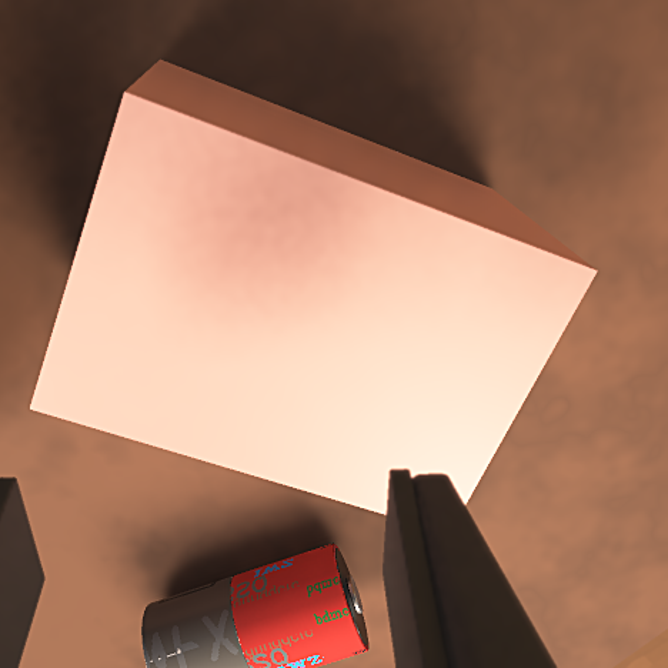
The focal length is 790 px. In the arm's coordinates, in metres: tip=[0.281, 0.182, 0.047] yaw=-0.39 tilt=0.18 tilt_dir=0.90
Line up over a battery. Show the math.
Battery: at (261, 618)
Going straight down, the gripper lands at: (215, 392)
Gap right in the picture ~ 0.005 m
Gap up in the picture ~ -0.076 m
Picture right, in the arm's axes = (cos(yaw), sin(yaw)) = (cos(-0.39), sin(-0.39)) = (0.925, -0.380)
Picture up, in the arm's axes = (-sin(yaw), cos(yaw)) = (0.380, 0.925)
Move = gap right * picture right + gap up * picture up = 0.005 * (0.925, -0.380) + (-0.076) * (0.380, 0.925) = (-0.024, -0.072) m
Goal = tip + move = (0.281, 0.182) + (-0.024, -0.072) = (0.257, 0.110) m
Length of the move = sqrt((-0.024)**2 + (-0.072)**2) = 0.076 m
Lined up before the move (within 0.02 m)? 0.076 >= 0.02, so no
